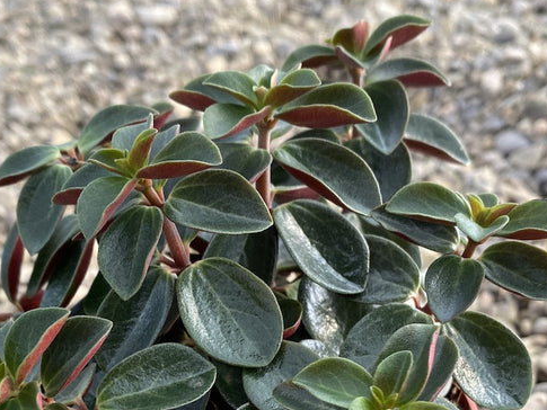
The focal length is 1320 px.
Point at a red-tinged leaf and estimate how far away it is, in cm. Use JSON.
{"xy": [32, 339], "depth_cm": 35.4}
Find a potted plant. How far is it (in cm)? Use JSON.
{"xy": [246, 354], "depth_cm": 37.3}
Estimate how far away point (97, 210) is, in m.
0.36
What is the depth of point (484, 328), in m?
0.38
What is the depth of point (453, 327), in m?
0.39
